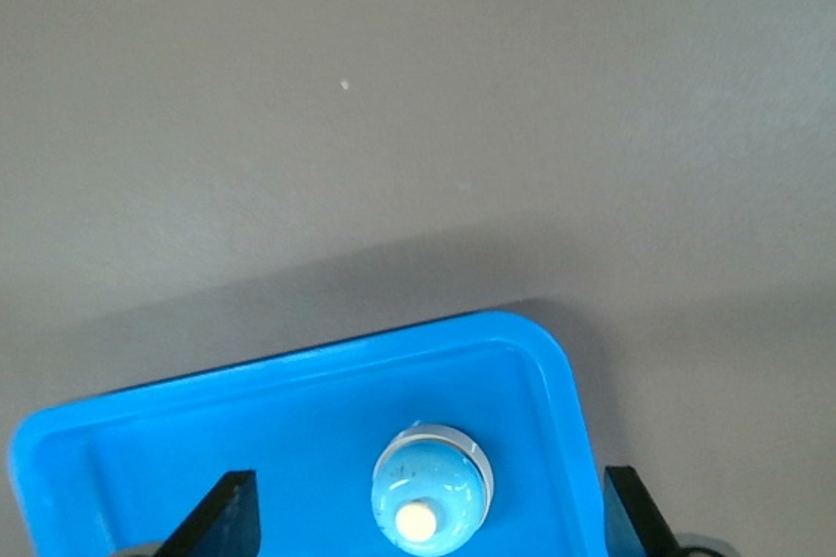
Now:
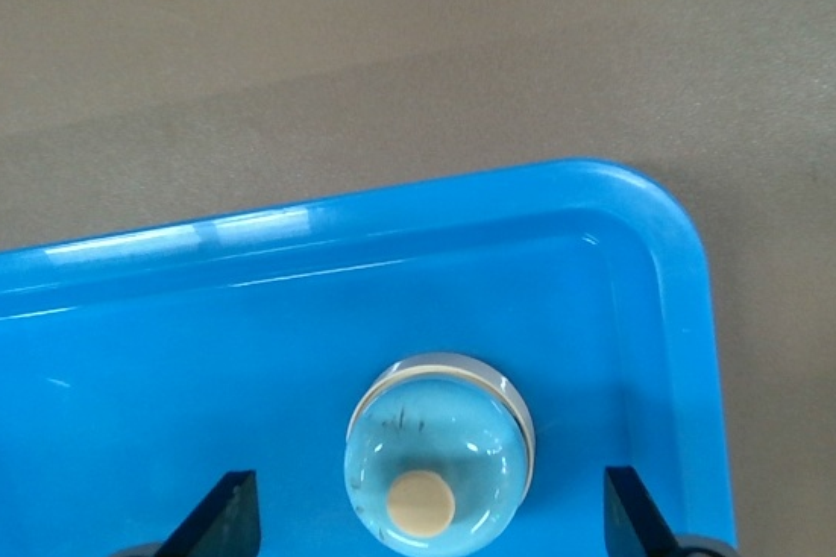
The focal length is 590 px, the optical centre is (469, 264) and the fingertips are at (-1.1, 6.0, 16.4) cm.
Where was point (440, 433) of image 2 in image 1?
[426, 478]
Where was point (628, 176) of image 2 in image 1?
[525, 321]
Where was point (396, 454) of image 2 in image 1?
[400, 492]
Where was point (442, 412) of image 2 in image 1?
[426, 464]
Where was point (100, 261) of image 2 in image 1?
[206, 386]
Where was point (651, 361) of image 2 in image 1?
[552, 431]
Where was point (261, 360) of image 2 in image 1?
[315, 434]
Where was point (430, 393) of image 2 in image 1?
[419, 453]
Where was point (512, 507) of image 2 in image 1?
[475, 520]
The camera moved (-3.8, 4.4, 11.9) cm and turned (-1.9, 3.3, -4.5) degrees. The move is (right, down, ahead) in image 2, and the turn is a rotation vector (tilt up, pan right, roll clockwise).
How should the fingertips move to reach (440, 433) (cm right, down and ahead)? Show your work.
Same point in image 1: (426, 478)
Lens distortion: small
Corrected for the turn = (426, 478) rotated by (1.9, -3.3, 4.5) degrees = (377, 452)
Parallax in x = 377 - 440 = -63 px
Pixels from centre = 377 - 469 = -92 px
Depth = (focal length * move right - pixels from centre * move ahead) / parallax = (590 * (-3.8) - (-92) * 11.9) / (-63) = (-2242 - (-1094.8)) / (-63) = -1147.2 / (-63) = 18.2 cm
Right of the camera = (x - centre x) * depth / focal length = (440 - 469) * 18.2 / 590 = -0.9 cm
Down from the camera = (y - centre y) * depth / focal length = (433 - 264) * 18.2 / 590 = 5.2 cm
Offset = (right, down, depth) - fingertips = (-0.9, 5.2, 18.2) - (-1.1, 6.0, 16.4) = (0.2, -0.8, 1.8) cm
Between the fingers? no
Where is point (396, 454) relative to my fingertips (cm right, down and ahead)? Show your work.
Same point in image 1: (400, 492)
Lens distortion: small
Corrected for the turn = (400, 492) rotated by (1.9, -3.3, 4.5) degrees = (349, 464)
Parallax in x = 349 - 396 = -47 px
Pixels from centre = 349 - 469 = -120 px
Depth = (focal length * move right - pixels from centre * move ahead) / parallax = (590 * (-3.8) - (-120) * 11.9) / (-47) = (-2242 - (-1428)) / (-47) = -814 / (-47) = 17.3 cm
Right of the camera = (x - centre x) * depth / focal length = (396 - 469) * 17.3 / 590 = -2.1 cm
Down from the camera = (y - centre y) * depth / focal length = (454 - 264) * 17.3 / 590 = 5.6 cm
Offset = (right, down, depth) - fingertips = (-2.1, 5.6, 17.3) - (-1.1, 6.0, 16.4) = (-1.0, -0.4, 0.9) cm
Between the fingers? maybe
